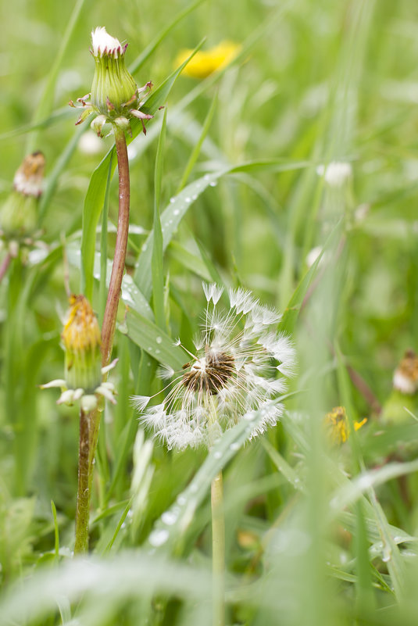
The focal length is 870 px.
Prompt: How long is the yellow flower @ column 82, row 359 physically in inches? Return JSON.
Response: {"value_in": 1.0}

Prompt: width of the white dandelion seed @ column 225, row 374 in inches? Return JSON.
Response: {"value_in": 1.7}

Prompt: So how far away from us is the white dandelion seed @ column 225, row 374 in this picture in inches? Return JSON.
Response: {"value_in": 8.4}

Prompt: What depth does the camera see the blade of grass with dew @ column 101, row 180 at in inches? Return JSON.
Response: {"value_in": 9.1}

